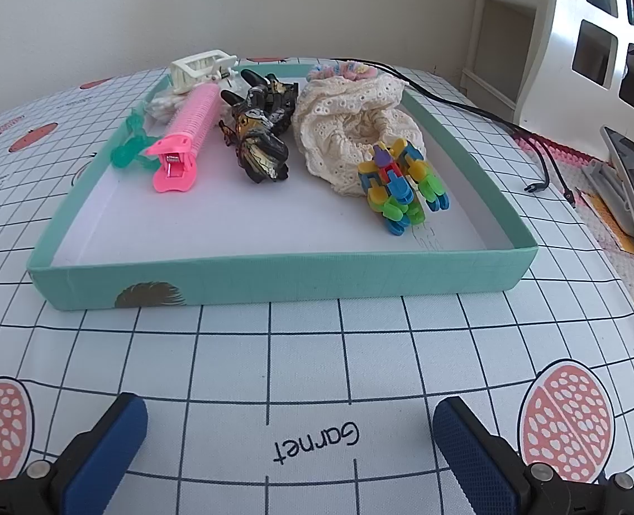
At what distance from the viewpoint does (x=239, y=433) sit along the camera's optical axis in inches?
4.06

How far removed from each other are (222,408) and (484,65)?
0.67 meters

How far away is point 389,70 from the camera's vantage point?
1.400ft

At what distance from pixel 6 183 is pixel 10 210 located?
69 millimetres

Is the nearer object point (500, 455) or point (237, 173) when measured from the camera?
point (500, 455)

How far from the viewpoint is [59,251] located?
0.13 meters

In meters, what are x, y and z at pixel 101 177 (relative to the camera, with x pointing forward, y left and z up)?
(0.181, 0.133, 0.055)

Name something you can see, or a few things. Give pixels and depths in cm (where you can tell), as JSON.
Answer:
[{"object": "teal clip", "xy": [130, 149], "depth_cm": 20.3}, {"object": "cream lace scrunchie", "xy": [354, 127]}, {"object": "pink clip", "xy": [184, 141], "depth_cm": 18.5}, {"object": "shallow teal box", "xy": [281, 275], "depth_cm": 13.0}, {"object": "black cable", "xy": [494, 122]}]

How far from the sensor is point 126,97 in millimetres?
359

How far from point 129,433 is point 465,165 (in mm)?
222

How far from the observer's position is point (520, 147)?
1.010ft

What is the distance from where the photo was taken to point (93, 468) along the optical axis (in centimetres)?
5.9

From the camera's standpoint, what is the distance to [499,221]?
0.17 metres

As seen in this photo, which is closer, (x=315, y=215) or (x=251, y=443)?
(x=251, y=443)

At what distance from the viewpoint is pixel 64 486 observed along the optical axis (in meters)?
0.05

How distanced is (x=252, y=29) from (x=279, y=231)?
1.689ft

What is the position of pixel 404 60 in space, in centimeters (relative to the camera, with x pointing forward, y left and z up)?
(54.7, -16.5, 36.7)

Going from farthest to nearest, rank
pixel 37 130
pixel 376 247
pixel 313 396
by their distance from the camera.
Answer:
pixel 37 130
pixel 376 247
pixel 313 396
